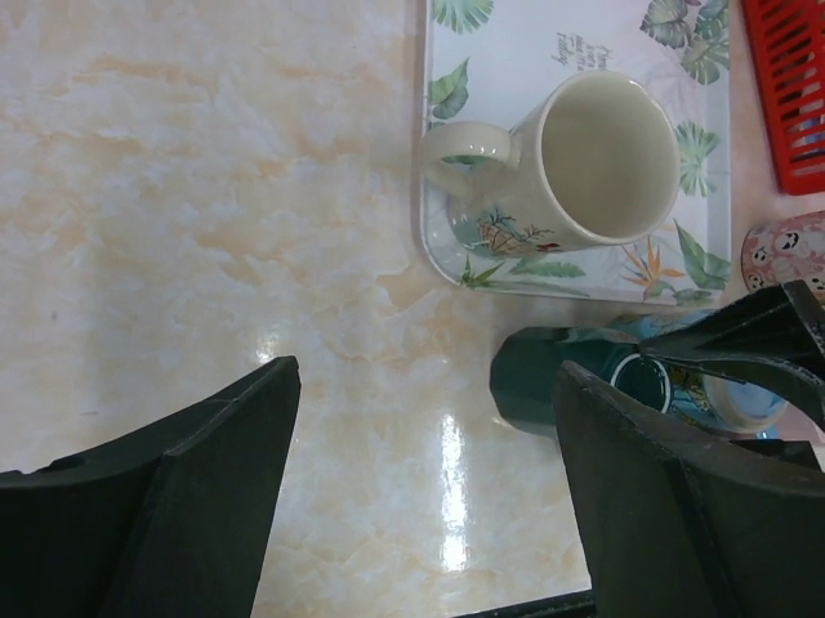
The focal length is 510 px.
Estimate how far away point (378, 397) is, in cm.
35.8
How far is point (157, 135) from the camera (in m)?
0.318
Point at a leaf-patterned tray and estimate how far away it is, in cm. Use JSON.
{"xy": [499, 57], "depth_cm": 40.1}
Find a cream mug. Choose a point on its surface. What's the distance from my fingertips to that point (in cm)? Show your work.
Where the fingertips would meet: at (422, 374), depth ≈ 14.9 cm
Cream mug: at (583, 177), depth ≈ 32.7 cm
Ahead = object depth − fingertip depth = 32.7 − 14.9 = 17.8 cm
Right of the fingertips ≈ 10.6 cm
Down from the fingertips ≈ -10.6 cm
Distance = √(ahead² + right² + down²) = √(17.8² + 10.6² + (-10.6)²) = 23.3 cm
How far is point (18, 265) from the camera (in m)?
0.288
